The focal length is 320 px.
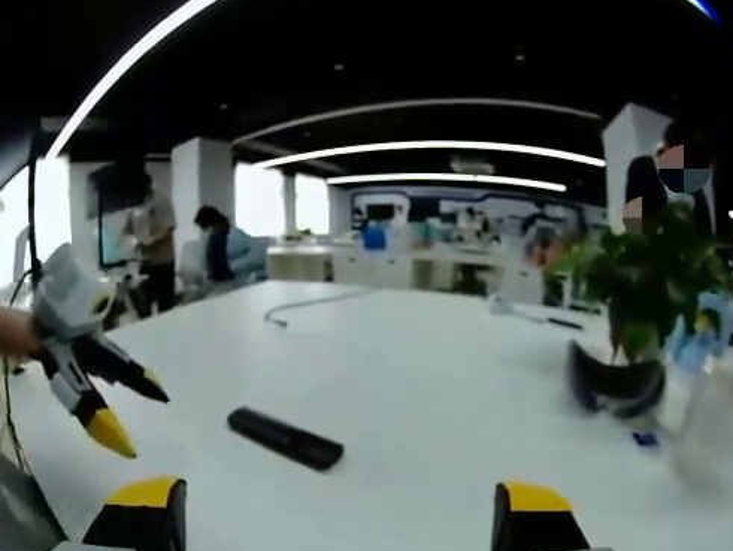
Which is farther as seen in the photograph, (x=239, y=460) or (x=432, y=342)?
(x=432, y=342)

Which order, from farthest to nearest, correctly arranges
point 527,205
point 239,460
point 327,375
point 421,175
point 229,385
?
1. point 421,175
2. point 527,205
3. point 327,375
4. point 229,385
5. point 239,460

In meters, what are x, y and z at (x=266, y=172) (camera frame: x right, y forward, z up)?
(-1.544, 4.726, 1.704)

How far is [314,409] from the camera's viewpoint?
37.3 centimetres

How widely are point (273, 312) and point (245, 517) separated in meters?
0.67

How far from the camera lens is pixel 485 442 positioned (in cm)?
30.7

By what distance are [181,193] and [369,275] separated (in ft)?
8.11

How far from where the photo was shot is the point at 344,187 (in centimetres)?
537.9

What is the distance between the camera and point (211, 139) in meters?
3.26

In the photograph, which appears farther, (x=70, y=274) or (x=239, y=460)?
(x=239, y=460)

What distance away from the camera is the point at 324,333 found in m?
0.67

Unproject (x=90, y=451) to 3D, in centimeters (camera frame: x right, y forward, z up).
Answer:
(-32.7, 22.2, -19.3)

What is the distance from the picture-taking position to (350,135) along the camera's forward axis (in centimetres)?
425.2

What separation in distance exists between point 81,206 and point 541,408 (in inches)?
156.79

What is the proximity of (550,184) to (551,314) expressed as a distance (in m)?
4.68

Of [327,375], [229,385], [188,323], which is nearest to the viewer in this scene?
[229,385]

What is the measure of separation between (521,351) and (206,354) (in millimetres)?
630

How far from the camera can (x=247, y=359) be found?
526 millimetres

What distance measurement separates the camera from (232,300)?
986 millimetres

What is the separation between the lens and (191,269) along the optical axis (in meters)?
2.65

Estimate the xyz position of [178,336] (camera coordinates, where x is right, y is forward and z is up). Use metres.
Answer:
(-0.436, 0.632, -0.129)

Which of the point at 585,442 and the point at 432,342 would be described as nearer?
the point at 585,442

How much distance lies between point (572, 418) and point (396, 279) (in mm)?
2350
